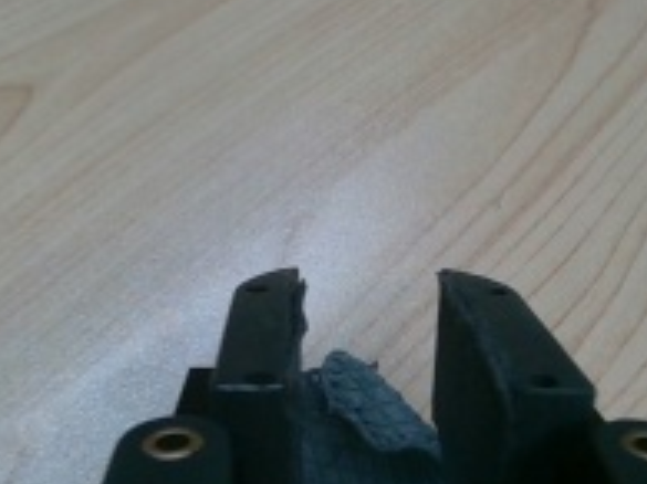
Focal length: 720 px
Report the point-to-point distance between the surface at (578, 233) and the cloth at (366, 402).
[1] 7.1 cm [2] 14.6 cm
1
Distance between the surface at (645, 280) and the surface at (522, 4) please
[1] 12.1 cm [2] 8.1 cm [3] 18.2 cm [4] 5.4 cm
2
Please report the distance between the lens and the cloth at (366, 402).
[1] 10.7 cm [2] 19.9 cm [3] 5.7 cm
1
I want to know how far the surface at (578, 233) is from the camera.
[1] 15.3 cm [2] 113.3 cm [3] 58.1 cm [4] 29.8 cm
1
